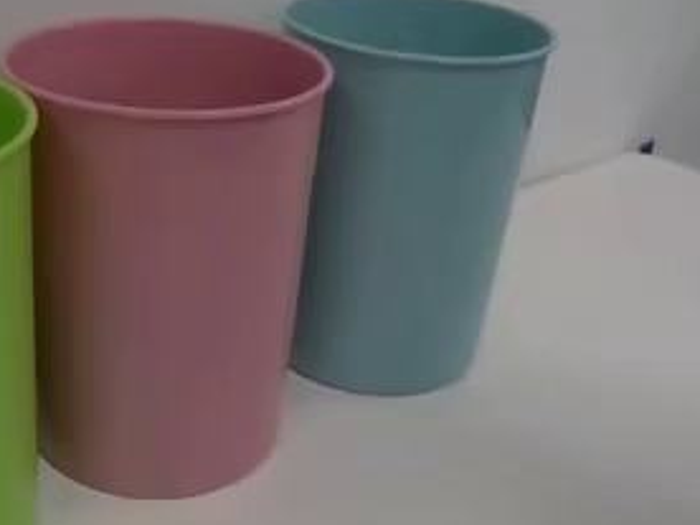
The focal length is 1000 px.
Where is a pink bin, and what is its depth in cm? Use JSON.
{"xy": [166, 265], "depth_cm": 47.3}
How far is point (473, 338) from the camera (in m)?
0.666
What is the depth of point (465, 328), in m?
0.652
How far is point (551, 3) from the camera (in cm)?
84.6
